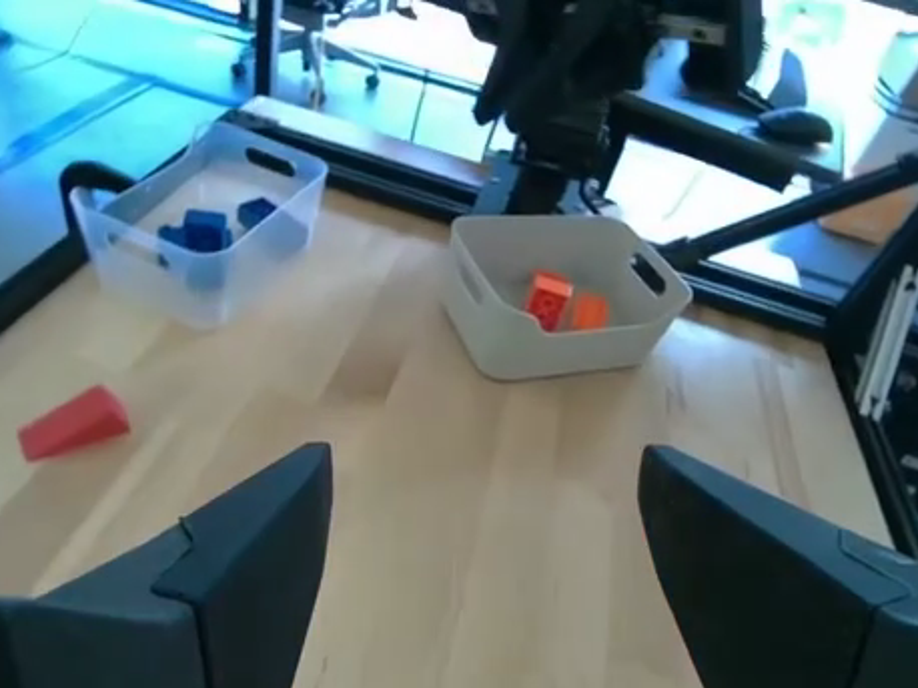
<question>Could a hand that only just wraps around the white bin seen at x=584, y=247 manage to wrap around the red block seen at x=85, y=422? Format: JSON</question>
<answer>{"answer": "yes"}</answer>
<question>Turning the camera which way, right or left, would succeed in moving the red block seen at x=85, y=422 toward the centre of the frame? Format: JSON</question>
<answer>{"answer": "left"}</answer>
